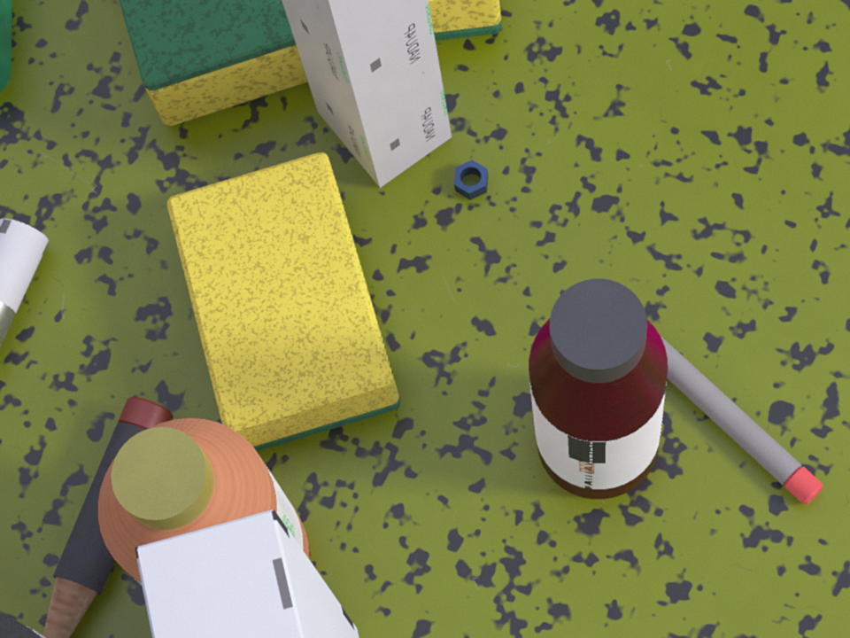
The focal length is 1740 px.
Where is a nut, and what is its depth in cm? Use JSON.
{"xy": [471, 170], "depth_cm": 69.4}
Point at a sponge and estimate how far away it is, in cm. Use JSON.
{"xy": [282, 303], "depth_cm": 65.0}
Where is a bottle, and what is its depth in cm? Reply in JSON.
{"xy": [598, 390], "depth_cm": 54.9}
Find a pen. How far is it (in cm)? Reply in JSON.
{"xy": [741, 427], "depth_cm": 64.0}
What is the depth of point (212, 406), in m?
0.673
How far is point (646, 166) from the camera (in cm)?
69.2
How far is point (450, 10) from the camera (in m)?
0.697
